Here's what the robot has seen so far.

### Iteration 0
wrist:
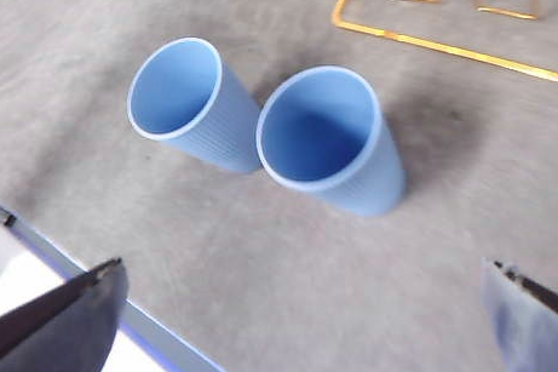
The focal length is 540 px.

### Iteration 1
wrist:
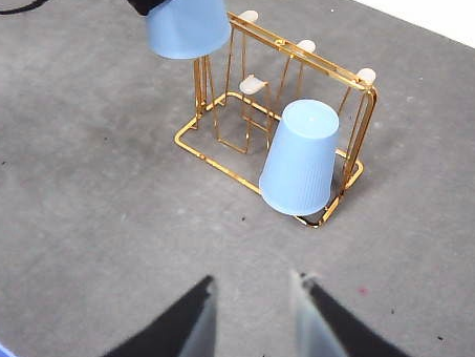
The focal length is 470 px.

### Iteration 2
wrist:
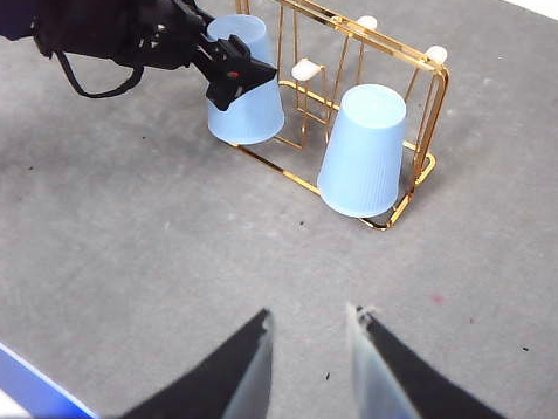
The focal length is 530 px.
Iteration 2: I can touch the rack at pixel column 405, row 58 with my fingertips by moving seven centimetres right, four centimetres up and thirty-five centimetres forward.
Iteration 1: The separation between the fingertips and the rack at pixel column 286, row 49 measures thirty-nine centimetres.
